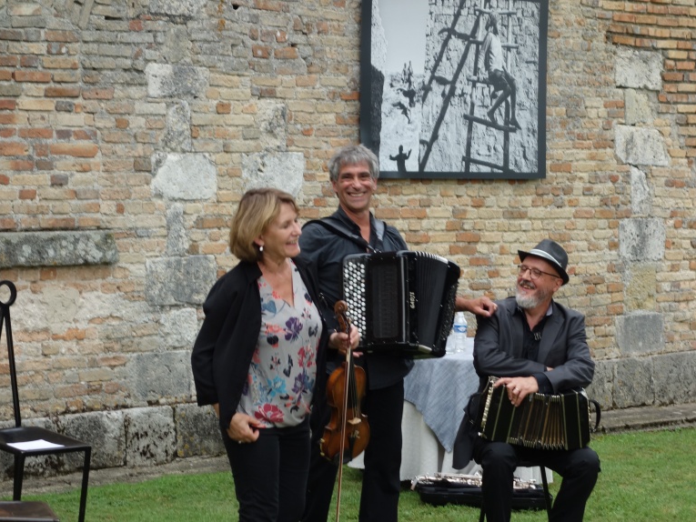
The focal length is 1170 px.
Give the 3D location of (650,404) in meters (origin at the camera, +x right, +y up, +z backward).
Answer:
(2.47, -1.17, -9.57)

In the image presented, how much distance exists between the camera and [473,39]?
8.59 meters

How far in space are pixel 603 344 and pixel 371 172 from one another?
187 inches

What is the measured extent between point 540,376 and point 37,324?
10.8 feet

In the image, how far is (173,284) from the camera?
748 centimetres

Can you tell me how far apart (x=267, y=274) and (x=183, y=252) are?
3221mm

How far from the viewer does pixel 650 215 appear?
376 inches

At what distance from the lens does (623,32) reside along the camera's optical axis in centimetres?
934

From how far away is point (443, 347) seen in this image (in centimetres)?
508

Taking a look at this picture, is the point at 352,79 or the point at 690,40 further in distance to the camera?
the point at 690,40

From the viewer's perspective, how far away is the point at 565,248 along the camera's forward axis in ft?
29.9

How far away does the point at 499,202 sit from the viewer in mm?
8821

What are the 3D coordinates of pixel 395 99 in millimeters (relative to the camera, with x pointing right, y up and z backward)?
(335, 1142, -8266)

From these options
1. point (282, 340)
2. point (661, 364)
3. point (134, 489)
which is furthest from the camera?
point (661, 364)

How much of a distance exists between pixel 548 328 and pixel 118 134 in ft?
10.3

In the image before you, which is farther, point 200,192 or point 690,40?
point 690,40

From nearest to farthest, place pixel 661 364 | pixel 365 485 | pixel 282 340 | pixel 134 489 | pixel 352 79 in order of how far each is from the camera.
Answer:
1. pixel 282 340
2. pixel 365 485
3. pixel 134 489
4. pixel 352 79
5. pixel 661 364

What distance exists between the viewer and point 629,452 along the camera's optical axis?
8.01 m

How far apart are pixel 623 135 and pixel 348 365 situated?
540 centimetres

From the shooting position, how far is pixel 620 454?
794cm

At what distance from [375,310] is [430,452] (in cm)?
203

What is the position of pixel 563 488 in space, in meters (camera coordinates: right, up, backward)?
(0.96, -1.01, -5.20)

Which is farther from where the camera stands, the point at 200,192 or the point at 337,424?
the point at 200,192
